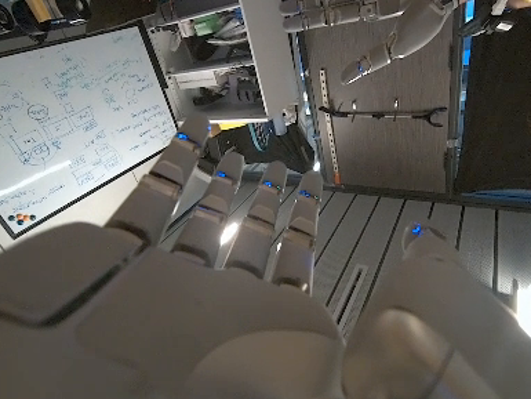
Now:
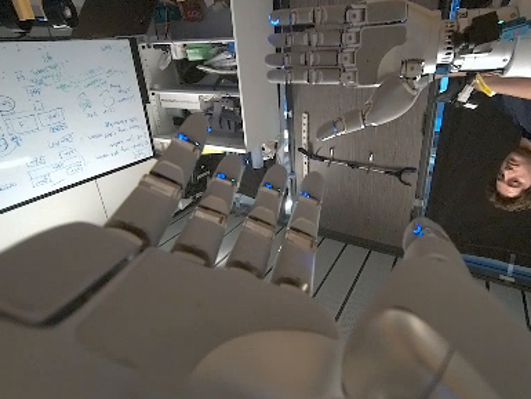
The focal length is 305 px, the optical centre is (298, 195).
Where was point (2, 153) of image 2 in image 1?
[46, 159]
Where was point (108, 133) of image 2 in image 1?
[135, 124]
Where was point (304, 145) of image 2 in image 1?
[325, 103]
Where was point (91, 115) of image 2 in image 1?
[117, 109]
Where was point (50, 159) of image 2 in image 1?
[88, 157]
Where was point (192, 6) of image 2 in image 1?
out of view
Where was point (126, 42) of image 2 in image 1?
[135, 29]
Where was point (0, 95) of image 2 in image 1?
[34, 104]
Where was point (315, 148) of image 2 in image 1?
[336, 105]
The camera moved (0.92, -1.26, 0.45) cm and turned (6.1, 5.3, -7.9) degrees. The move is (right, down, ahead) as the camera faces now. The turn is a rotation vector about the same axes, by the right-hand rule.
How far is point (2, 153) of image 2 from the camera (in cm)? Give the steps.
Same point in image 1: (46, 159)
Lens distortion: small
Without the rotation = (46, 159) rotated by (-6.1, -5.3, 7.9) degrees = (4, 151)
Disparity in x = 4 - 2 = 2 px, too small to triangulate
Depth by eye: about 150.9 cm
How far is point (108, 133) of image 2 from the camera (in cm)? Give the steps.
Same point in image 1: (135, 124)
Lens distortion: small, but non-square pixels can throw off triangulation
Depth by eye: about 186.3 cm
